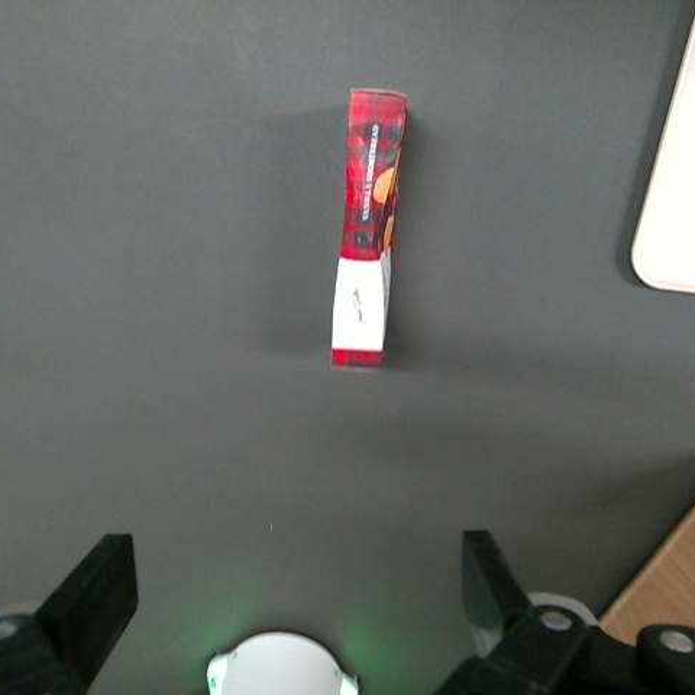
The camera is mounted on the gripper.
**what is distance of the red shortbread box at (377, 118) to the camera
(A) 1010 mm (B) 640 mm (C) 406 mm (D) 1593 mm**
C

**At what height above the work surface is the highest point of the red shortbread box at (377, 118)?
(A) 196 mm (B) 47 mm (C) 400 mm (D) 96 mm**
D

